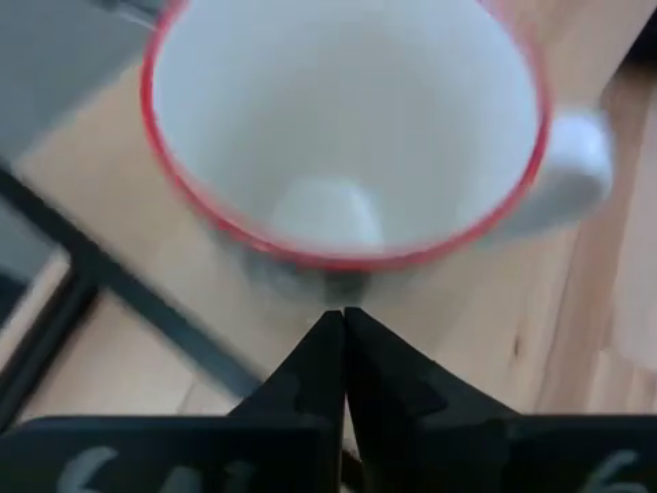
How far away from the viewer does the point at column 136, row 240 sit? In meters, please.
0.180
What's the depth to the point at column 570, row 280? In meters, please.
0.360
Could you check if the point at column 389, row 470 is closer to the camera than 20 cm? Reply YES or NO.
YES.
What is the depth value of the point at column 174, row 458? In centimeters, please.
3.5
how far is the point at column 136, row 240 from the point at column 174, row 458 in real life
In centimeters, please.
16.2
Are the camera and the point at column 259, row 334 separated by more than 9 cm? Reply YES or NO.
YES.
